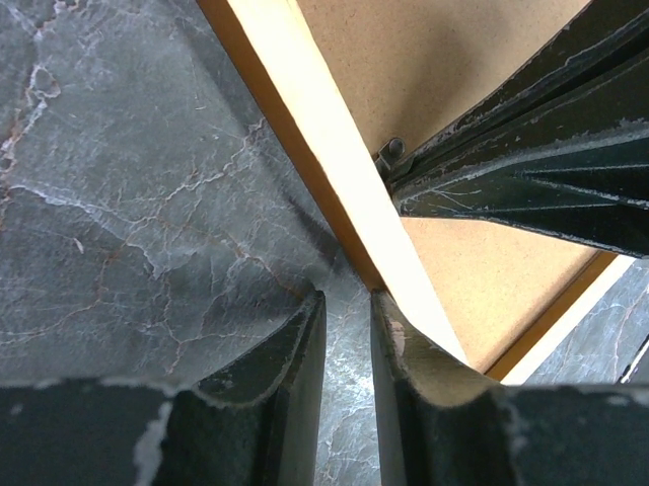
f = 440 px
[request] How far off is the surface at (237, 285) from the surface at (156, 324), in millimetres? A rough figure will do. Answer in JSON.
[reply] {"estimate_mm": 25}
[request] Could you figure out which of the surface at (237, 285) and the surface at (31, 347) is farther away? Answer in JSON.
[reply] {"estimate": "surface at (237, 285)"}
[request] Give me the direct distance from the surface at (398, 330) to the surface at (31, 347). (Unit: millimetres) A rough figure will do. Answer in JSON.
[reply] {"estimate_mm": 92}
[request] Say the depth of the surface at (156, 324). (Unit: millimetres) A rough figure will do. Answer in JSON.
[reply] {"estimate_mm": 128}
